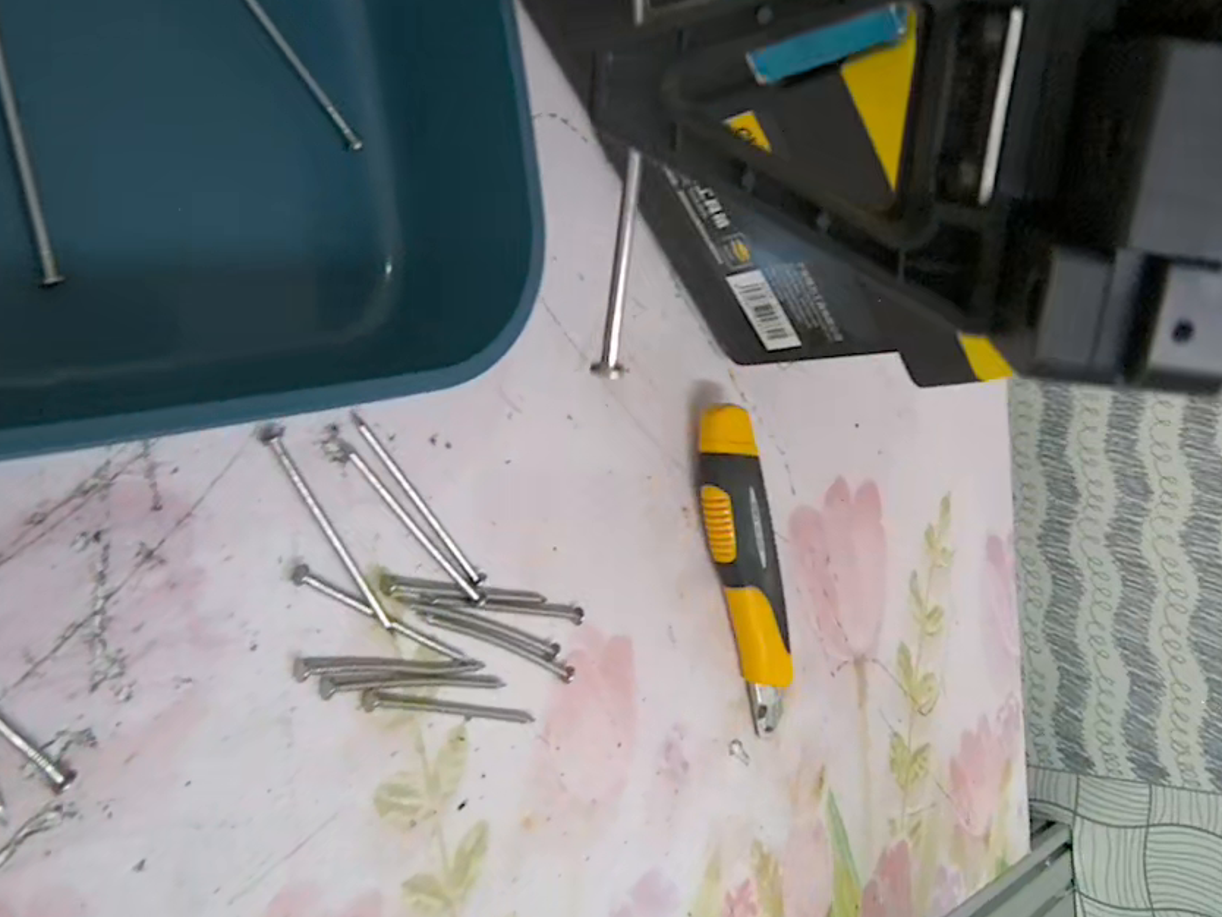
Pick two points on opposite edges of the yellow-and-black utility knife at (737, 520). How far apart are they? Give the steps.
True size: about 15.3 cm
Opposite edges: (714, 408), (779, 718)
Size in pixels = sqrt((779 - 714)^2 + (718 - 408)^2) = 317 px
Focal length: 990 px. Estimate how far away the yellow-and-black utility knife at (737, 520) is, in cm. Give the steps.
Depth = focal length * true size / size in pixels = 990 * 15.3 / 317 = 47.8 cm
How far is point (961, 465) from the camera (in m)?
0.70
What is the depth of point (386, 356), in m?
0.33
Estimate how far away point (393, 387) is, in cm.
26.7
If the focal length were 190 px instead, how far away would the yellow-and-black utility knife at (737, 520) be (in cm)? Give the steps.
Depth = focal length * true size / size in pixels = 190 * 15.3 / 317 = 9.2 cm
